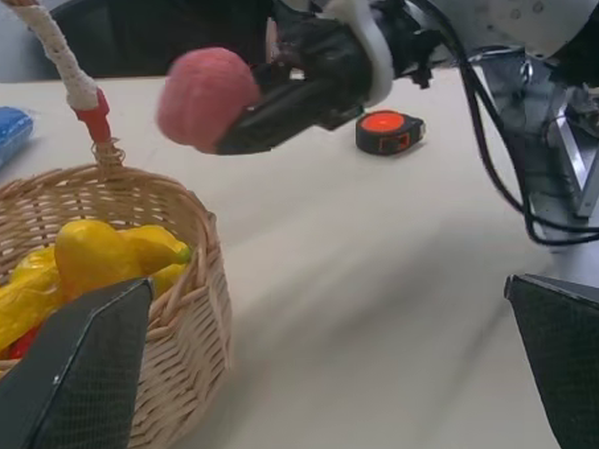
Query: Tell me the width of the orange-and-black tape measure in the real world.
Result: 7.4 centimetres
